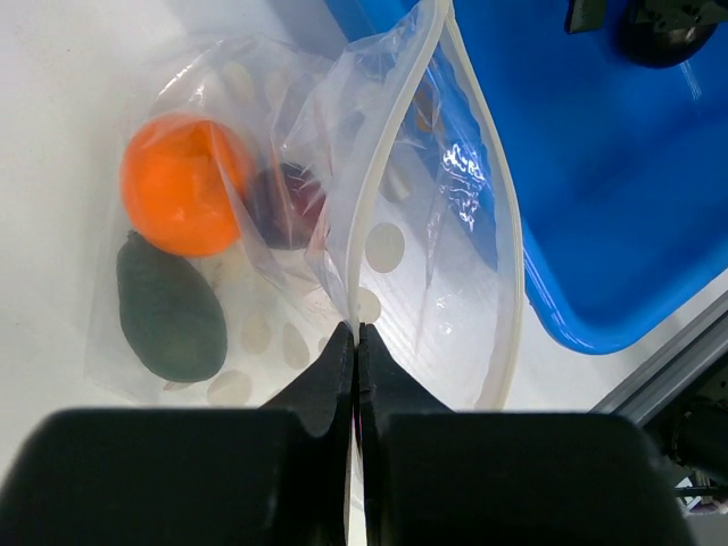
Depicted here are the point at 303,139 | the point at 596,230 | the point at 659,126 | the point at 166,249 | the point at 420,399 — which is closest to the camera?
the point at 420,399

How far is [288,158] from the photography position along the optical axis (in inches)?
11.61

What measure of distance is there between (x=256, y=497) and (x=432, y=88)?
0.203 m

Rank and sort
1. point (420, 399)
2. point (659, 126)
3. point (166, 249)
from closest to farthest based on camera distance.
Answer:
point (420, 399)
point (166, 249)
point (659, 126)

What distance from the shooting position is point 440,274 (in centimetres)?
34.3

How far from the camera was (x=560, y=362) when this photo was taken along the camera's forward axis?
1.275 feet

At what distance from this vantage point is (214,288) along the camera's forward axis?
0.304 meters

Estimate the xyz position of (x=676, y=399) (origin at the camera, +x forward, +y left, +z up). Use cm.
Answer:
(41.7, -29.5, -11.7)

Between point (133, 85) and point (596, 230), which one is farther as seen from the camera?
point (596, 230)

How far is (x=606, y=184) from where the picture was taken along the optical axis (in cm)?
37.0

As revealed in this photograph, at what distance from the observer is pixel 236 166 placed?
0.880 feet

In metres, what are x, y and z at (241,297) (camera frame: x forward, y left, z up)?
(0.310, 0.087, -0.014)

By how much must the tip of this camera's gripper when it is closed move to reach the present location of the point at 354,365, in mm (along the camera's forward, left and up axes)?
(-41, 1, -2)

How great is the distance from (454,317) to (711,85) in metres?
0.296

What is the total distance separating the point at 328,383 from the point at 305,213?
217 millimetres

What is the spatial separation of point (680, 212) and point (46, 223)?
427 mm

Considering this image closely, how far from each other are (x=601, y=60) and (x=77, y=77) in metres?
0.388

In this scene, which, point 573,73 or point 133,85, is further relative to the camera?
point 573,73

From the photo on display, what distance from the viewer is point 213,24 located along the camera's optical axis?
295mm

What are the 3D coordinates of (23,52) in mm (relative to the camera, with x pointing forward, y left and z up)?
(274, 214, 140)

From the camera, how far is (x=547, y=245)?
1.148 feet

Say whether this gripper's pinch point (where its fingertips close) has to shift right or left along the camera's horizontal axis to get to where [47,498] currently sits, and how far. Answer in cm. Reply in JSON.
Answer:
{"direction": "left", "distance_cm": 1.9}

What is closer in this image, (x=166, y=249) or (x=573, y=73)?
(x=166, y=249)

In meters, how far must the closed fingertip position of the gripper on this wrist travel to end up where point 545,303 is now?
0.133

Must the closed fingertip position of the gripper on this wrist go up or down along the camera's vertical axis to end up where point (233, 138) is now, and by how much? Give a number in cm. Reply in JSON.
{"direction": "up", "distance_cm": 10.5}

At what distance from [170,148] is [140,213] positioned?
0.041 meters

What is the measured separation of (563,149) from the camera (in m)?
0.361
